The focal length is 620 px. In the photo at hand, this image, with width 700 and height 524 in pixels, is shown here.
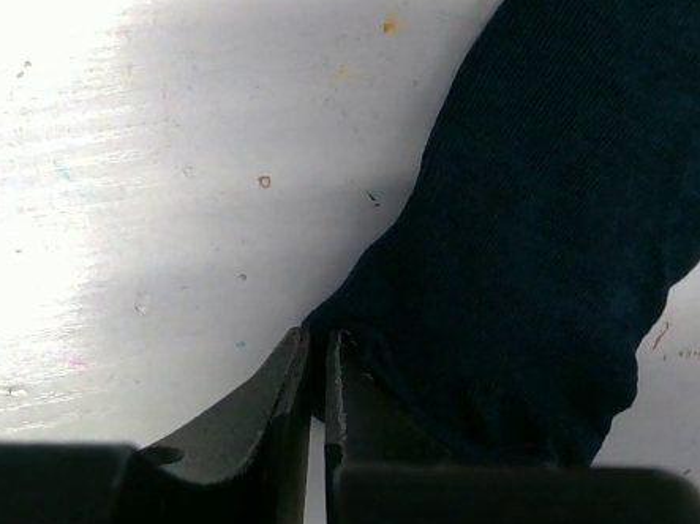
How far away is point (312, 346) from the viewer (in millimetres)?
132

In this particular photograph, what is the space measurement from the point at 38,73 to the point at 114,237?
0.036 meters

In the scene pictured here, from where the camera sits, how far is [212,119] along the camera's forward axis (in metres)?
0.131

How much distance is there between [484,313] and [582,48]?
2.54 inches

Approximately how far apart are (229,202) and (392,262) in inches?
1.56

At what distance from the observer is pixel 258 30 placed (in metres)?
0.128

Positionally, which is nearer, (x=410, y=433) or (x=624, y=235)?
(x=410, y=433)

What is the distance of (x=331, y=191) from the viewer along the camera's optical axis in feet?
0.466

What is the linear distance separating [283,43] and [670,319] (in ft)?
0.431

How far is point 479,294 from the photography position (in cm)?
15.1

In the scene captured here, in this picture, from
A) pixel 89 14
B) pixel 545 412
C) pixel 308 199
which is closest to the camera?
pixel 89 14

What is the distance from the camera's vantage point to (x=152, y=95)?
127mm

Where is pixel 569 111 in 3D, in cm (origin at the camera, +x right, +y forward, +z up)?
(5.0, 14.1, 3.4)

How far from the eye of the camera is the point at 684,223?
15.5 centimetres

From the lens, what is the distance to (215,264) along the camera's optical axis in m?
0.141

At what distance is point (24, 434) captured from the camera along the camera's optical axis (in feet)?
0.471

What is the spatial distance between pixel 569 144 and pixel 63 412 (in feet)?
0.439

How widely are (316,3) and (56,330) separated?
0.091m

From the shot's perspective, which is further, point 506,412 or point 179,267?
point 506,412

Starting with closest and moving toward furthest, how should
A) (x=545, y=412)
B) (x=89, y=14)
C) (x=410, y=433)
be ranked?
(x=410, y=433) → (x=89, y=14) → (x=545, y=412)

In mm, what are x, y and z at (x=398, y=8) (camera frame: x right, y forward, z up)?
(11, 133, 54)

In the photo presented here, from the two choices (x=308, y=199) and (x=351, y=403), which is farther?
(x=308, y=199)

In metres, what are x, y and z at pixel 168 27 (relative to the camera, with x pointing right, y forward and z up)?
(-0.036, 0.124, 0.047)
